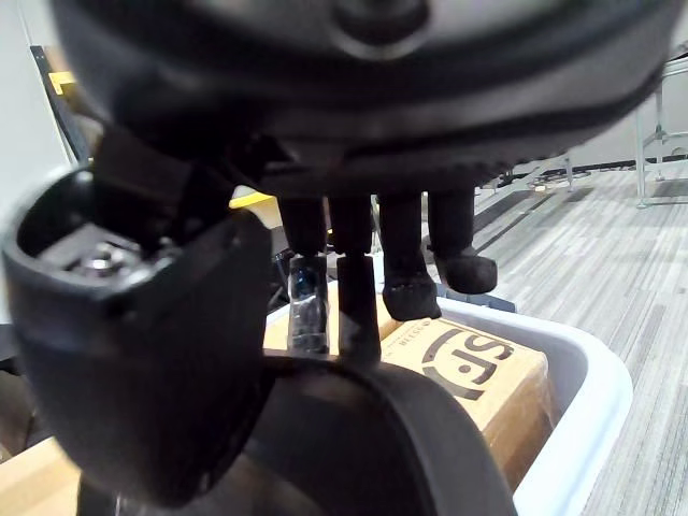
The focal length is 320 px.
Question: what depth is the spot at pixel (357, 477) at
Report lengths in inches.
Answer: 2.5 inches

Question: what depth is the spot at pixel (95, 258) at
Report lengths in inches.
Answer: 1.9 inches

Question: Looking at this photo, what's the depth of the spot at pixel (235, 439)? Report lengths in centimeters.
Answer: 6.7 centimeters

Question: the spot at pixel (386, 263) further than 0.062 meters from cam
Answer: yes

